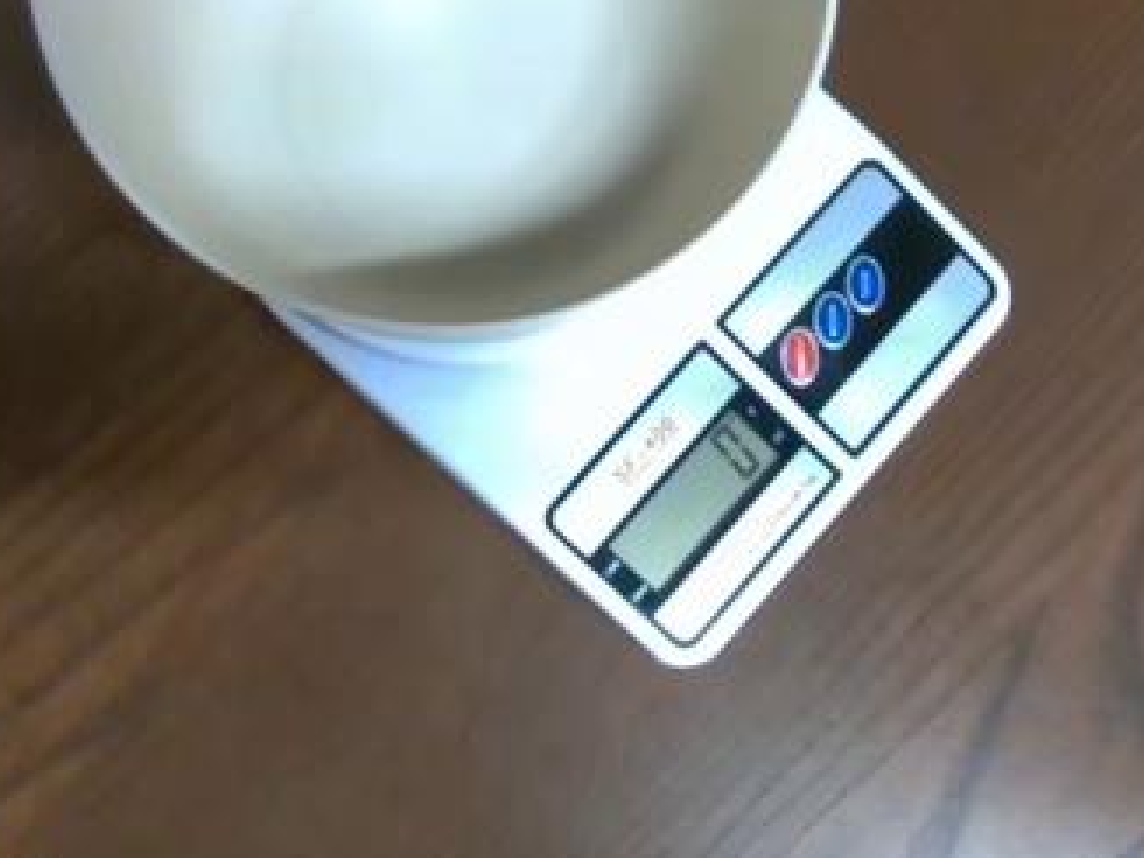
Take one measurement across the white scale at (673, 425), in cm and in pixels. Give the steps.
True span ≈ 15.2 cm
Opposite edges: (483, 498), (838, 102)
Span in pixels = √((838 − 483)² + (498 − 102)²) = 532 px
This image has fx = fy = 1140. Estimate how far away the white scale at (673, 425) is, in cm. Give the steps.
Distance from the camera = focal length × true span ÷ span in pixels = 1140 × 15.2 ÷ 532 = 32.6 cm
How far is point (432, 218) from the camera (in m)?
0.29
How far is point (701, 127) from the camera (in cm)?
28.8
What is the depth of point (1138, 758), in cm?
34.0
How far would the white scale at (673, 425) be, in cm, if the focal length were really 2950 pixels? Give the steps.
Distance from the camera = focal length × true span ÷ span in pixels = 2950 × 15.2 ÷ 532 = 84.3 cm
